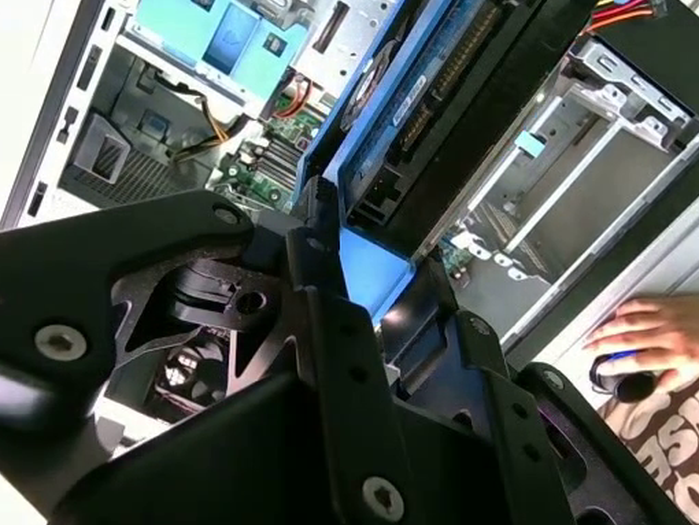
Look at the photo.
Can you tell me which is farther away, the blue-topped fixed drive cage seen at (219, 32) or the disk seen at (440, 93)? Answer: blue-topped fixed drive cage
